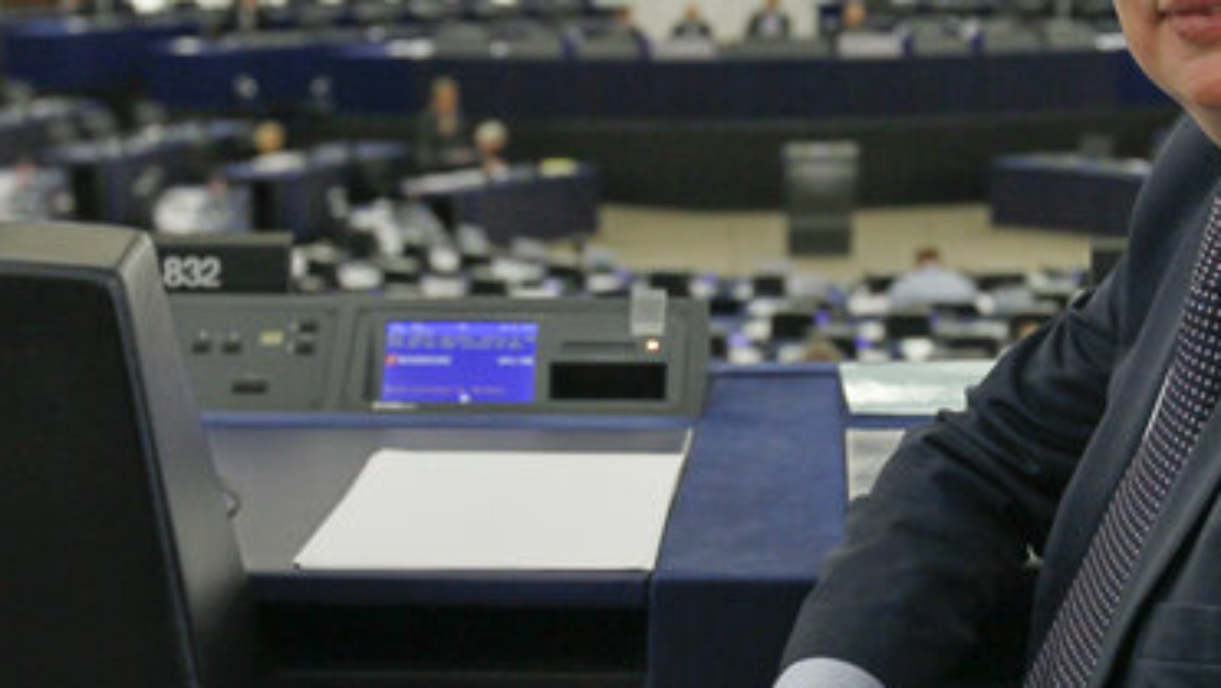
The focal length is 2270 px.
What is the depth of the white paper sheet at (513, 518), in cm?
203.7
